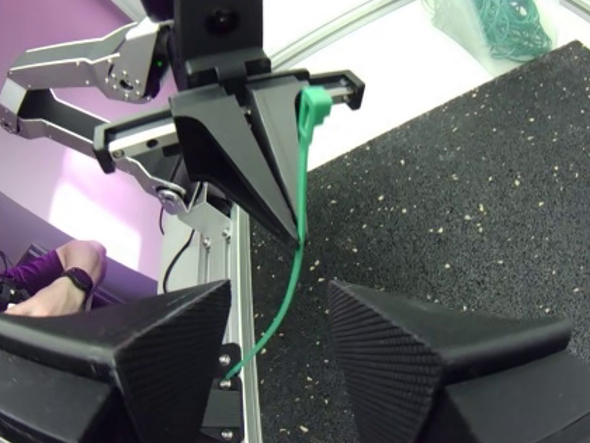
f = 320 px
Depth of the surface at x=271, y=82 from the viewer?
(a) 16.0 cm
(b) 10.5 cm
(a)
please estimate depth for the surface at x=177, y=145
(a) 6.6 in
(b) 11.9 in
(a)
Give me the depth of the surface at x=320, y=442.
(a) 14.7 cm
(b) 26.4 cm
(b)
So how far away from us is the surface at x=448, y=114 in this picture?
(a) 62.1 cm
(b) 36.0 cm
(b)
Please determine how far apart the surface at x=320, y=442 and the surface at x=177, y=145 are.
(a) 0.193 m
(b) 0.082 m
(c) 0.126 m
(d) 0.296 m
(d)
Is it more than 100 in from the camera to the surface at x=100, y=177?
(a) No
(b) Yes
(a)
